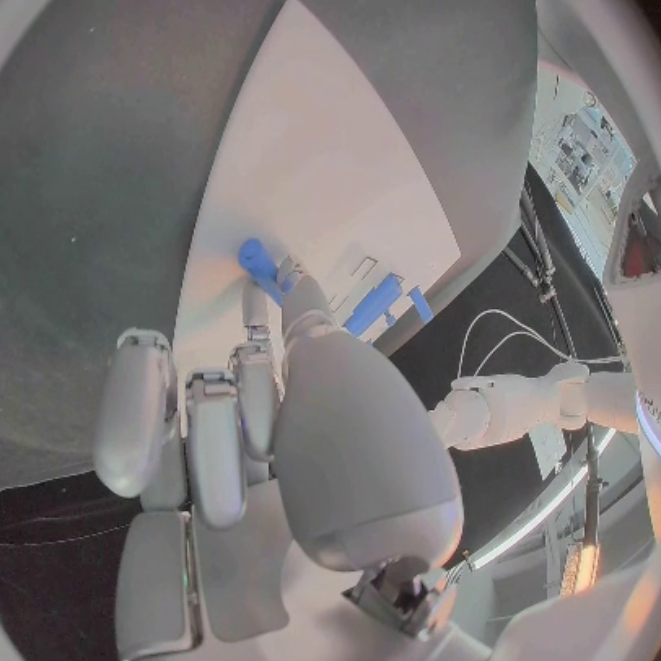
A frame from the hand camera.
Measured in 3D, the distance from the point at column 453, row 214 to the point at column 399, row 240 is 0.081 m.
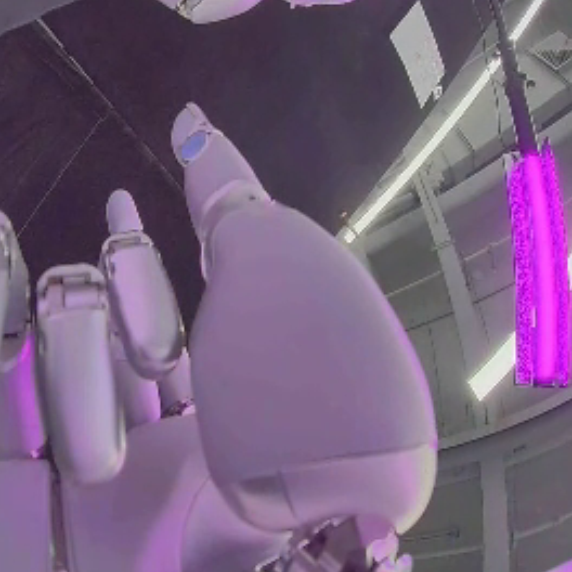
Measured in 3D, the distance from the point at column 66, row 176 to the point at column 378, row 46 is 1.119 m.
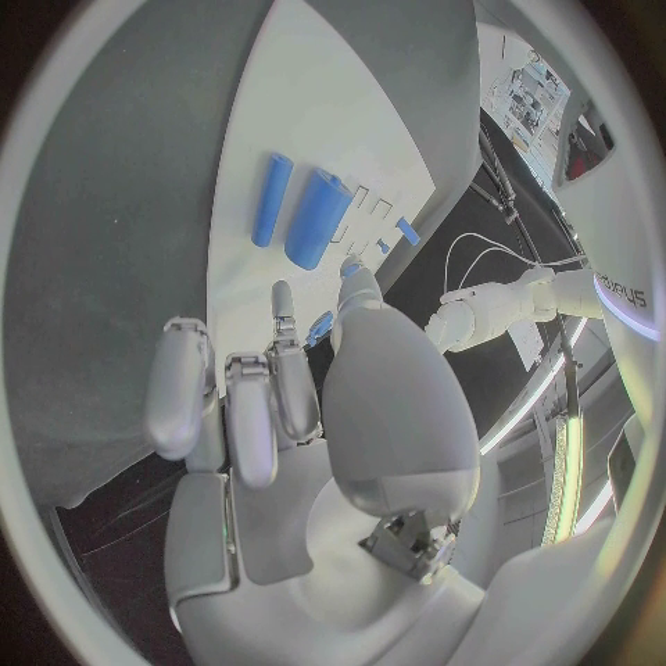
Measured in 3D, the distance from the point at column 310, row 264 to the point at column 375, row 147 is 0.104 m.
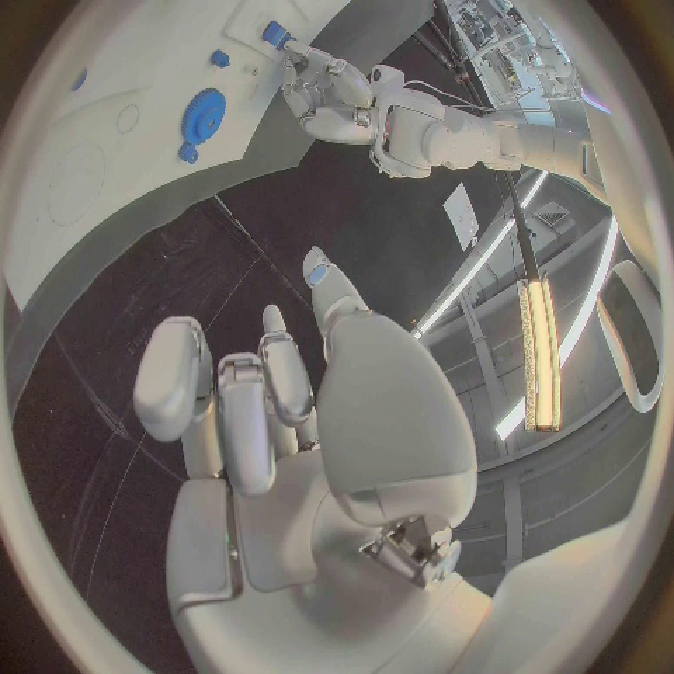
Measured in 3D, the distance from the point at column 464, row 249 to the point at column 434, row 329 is 2.235 m.
